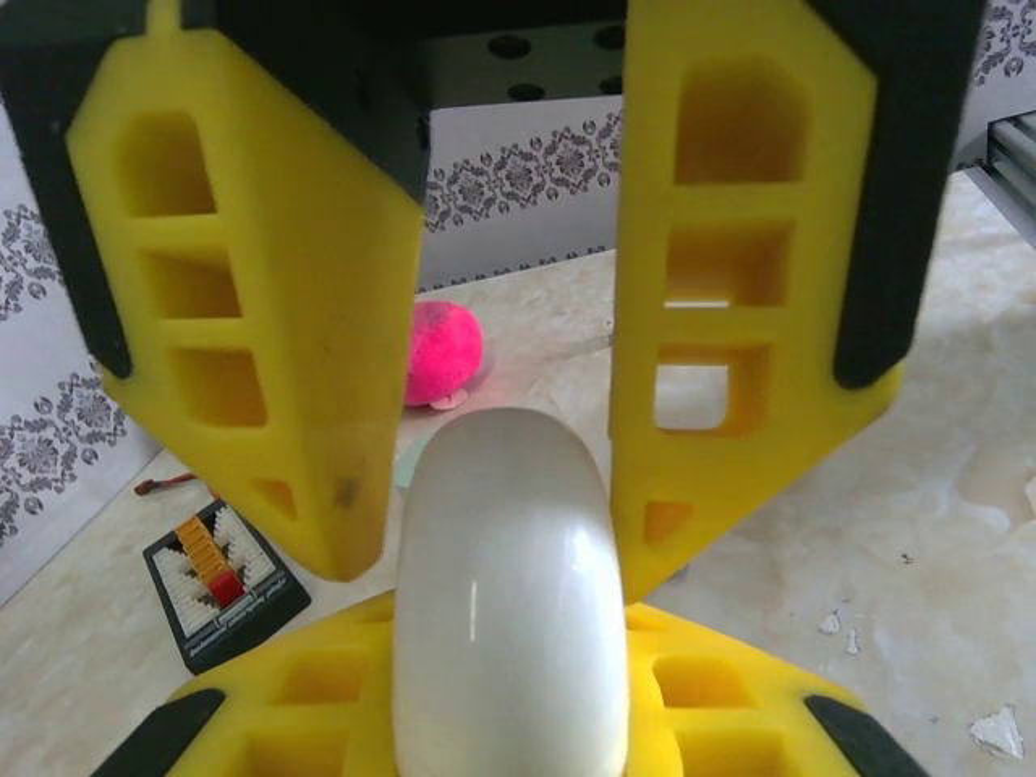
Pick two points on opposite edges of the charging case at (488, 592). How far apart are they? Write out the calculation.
True size ≈ 2.1 cm
Edge pixels: (395, 592), (622, 592)
Size in pixels = 622 - 395 = 227 px
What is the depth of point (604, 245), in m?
0.718
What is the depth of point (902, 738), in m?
0.202
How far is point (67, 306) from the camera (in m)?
0.549
